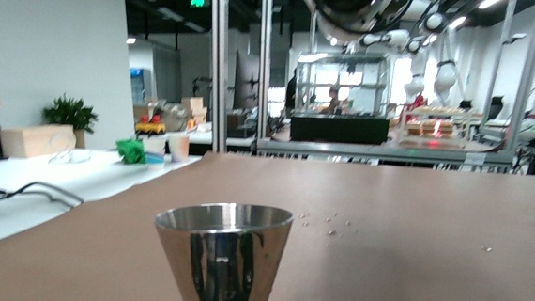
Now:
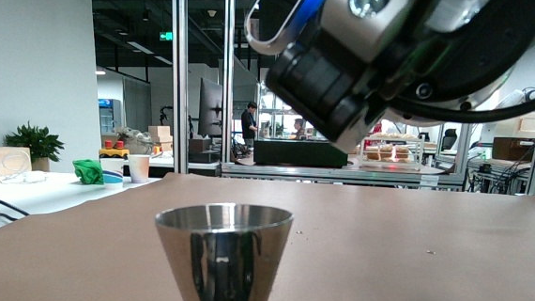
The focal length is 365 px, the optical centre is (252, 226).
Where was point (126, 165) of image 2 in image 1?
[165, 142]
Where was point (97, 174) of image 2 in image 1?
[139, 154]
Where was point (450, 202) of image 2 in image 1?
[500, 188]
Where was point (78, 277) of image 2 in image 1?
[141, 272]
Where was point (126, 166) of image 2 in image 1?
[166, 144]
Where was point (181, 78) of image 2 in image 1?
[221, 53]
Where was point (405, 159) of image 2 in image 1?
[449, 135]
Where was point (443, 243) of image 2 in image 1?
[497, 238]
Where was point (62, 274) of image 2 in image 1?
[125, 268]
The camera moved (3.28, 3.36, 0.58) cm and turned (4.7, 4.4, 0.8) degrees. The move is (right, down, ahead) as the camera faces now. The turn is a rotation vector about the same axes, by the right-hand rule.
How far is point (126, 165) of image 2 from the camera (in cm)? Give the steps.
Same point in image 1: (165, 142)
Lens distortion: small
Corrected for the turn = (165, 142) rotated by (-4.7, -4.4, -0.8) degrees = (135, 173)
Disparity in x = 135 - 126 = 9 px, too small to triangulate
Estimated depth: about 120.7 cm
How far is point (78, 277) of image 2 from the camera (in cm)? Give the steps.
Same point in image 1: (141, 272)
Lens distortion: small
Corrected for the turn = (141, 272) rotated by (-4.7, -4.4, -0.8) degrees = (109, 306)
Disparity in x = 109 - 78 = 31 px
Pixels from centre = 109 - 252 = -143 px
Depth = (focal length * move right - pixels from centre * move ahead) / disparity = (365 * 3.28 - (-143) * 0.58) / 31 = (1197.2 - (-82.94)) / 31 = 1280.14 / 31 = 41.3 cm
